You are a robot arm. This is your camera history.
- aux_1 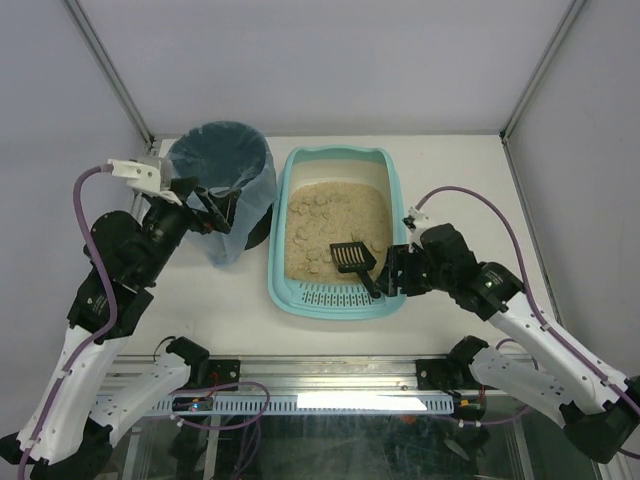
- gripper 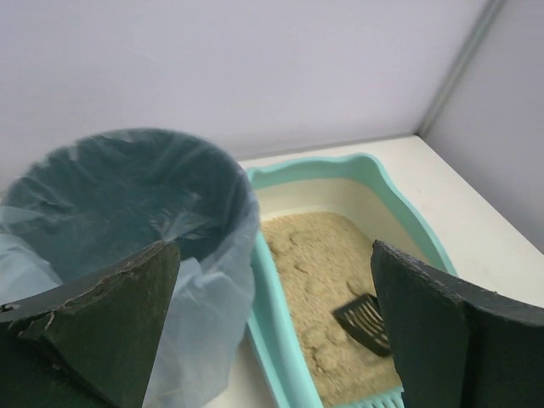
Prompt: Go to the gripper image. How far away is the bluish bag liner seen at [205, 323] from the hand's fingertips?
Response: That's about 16.6 cm.

